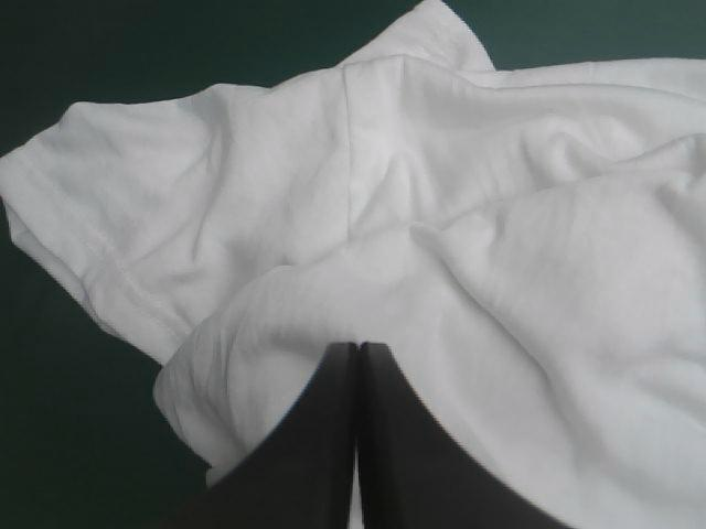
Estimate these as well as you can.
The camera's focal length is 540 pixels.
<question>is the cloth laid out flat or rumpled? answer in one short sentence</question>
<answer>it's rumpled, with lots of folds and creases.</answer>
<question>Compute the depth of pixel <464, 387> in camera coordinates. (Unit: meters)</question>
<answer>0.181</answer>
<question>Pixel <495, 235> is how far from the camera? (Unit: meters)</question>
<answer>0.184</answer>
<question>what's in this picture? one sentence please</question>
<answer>a piece of white fabric lies on a dark green surface, with a dark gripper poking in at the bottom.</answer>
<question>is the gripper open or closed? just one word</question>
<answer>closed</answer>
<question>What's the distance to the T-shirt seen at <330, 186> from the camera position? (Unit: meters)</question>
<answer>0.194</answer>
